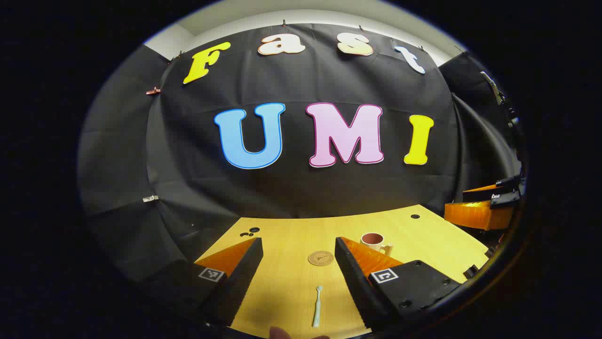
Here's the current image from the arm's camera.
[request] Judging from the image, how far is the wooden desktop seen at (291, 235) from the round cork coaster seen at (320, 258)?
[reply] 20.6 centimetres
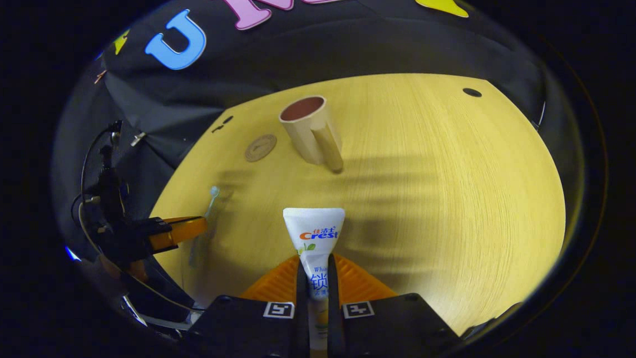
[request] Judging from the image, how far is point (304, 227) from the cup seen at (306, 128)?
[reply] 15.2 centimetres
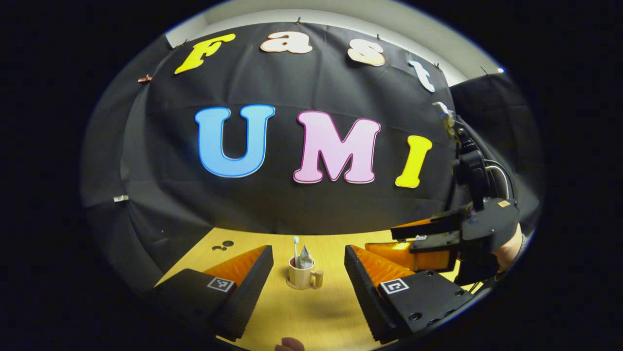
[request] Judging from the image, how far is the thin round coaster seen at (293, 285) from point (336, 68)?
[reply] 95.2 centimetres
